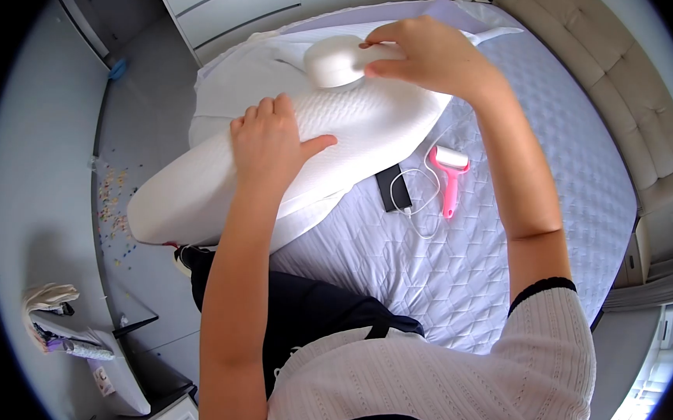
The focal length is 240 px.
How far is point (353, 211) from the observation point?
22.79 inches

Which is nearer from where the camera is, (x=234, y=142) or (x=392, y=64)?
(x=392, y=64)

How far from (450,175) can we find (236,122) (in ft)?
1.705

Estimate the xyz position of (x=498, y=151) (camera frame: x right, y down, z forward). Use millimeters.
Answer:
(154, -56, 186)

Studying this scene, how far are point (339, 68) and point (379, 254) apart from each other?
426 mm

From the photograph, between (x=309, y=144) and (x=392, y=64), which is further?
(x=309, y=144)

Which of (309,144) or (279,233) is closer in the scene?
(309,144)

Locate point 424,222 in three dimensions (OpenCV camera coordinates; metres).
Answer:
(0.217, 0.031, 0.561)

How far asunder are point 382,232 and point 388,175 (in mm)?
147

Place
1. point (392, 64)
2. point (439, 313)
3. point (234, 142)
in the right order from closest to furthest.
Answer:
point (392, 64)
point (234, 142)
point (439, 313)

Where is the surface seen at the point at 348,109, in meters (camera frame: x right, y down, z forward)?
(0.013, -0.125, 0.278)

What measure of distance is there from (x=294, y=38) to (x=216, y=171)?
66.6 cm

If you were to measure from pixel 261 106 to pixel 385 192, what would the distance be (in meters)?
0.388

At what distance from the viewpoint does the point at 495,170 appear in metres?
0.213

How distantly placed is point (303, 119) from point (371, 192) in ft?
1.138

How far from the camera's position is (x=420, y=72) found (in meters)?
0.172

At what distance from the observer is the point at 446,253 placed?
1.798 feet

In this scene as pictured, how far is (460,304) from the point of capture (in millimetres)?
515

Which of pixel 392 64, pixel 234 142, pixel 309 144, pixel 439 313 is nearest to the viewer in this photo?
pixel 392 64

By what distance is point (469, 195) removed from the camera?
0.594m

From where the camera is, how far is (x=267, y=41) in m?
0.646

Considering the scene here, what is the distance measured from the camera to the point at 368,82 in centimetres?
27.4

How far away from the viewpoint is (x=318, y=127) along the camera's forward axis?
28.2 centimetres
